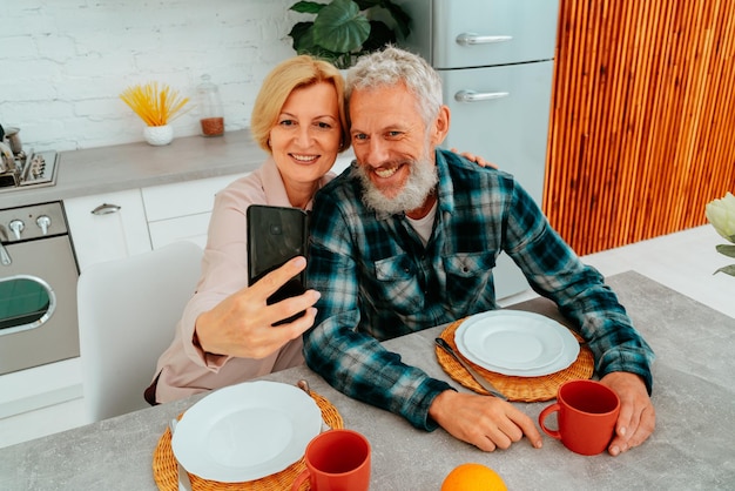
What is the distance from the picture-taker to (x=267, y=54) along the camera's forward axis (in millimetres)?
2746

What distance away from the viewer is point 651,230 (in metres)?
3.54

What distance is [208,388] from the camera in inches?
50.8

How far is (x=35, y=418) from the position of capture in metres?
2.25

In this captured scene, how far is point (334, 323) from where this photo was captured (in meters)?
1.17

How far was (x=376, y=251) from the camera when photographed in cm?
133

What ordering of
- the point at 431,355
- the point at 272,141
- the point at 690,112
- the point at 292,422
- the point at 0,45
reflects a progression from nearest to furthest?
the point at 292,422
the point at 431,355
the point at 272,141
the point at 0,45
the point at 690,112

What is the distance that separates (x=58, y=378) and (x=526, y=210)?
198 centimetres

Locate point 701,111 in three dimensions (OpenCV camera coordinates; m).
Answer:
(2.01, -0.81, 3.36)

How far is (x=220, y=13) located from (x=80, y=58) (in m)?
0.65

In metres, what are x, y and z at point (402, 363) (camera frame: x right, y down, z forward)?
(0.07, 0.23, 1.07)

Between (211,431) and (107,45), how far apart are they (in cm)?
215

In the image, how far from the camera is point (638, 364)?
100cm

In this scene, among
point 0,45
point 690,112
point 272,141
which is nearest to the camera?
point 272,141

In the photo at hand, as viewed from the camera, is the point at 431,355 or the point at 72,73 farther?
the point at 72,73

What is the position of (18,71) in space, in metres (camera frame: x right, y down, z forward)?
(-1.49, -0.74, 2.38)

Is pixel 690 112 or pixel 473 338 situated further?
pixel 690 112

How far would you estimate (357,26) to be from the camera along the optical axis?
219 cm

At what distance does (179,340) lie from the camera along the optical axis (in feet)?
4.13

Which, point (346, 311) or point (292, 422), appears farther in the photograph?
point (346, 311)

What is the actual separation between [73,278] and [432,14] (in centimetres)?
175

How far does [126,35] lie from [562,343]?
231 cm

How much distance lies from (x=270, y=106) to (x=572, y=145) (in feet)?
7.03
